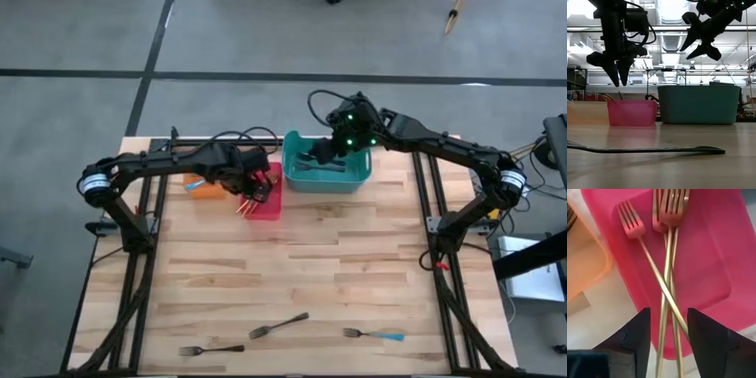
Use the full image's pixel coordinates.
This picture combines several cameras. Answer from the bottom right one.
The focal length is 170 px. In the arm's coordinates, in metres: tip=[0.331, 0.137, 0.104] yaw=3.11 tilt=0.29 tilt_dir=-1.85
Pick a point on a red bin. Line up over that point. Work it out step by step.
Red bin: pixel (736, 257)
Spot straight below the gripper: (660, 301)
Error right in the picture ≈ 0.090 m
Error up in the picture ≈ 0.044 m
Picture right, in the arm's axes = (cos(yaw), sin(yaw)) = (cos(3.11), sin(3.11)) = (-1.000, 0.032)
Picture up, in the arm's axes = (-sin(yaw), cos(yaw)) = (-0.032, -1.000)
Move = error right × picture right + error up × picture up = 0.090 × (-1.000, 0.032) + 0.044 × (-0.032, -1.000) = (-0.091, -0.041) m
Goal = tip + move = (0.331, 0.137) + (-0.091, -0.041) = (0.240, 0.096) m
Length of the move = √((-0.091)² + (-0.041)²) = 0.100 m
Lined up already (within 0.02 m)? 0.100 ≥ 0.02, so no
